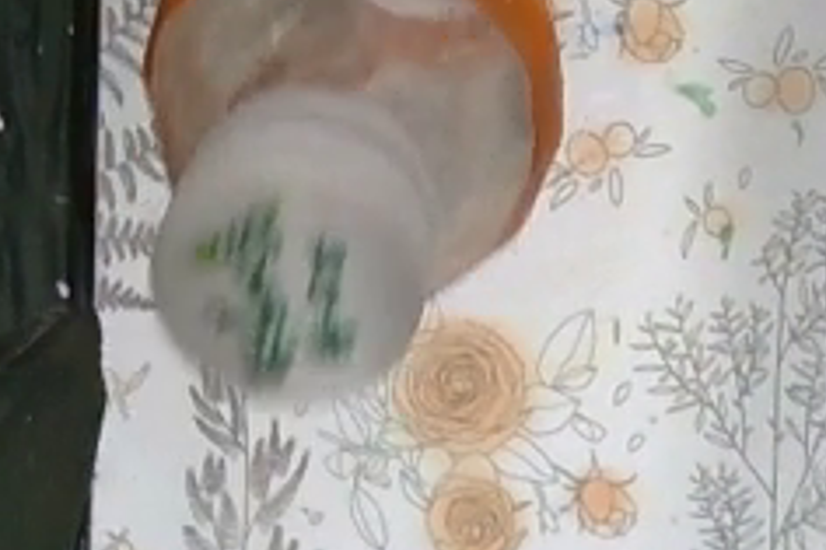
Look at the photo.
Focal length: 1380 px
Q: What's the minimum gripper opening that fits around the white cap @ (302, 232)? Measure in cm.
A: 3.0 centimetres
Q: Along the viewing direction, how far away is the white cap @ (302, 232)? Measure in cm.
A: 14.6 centimetres
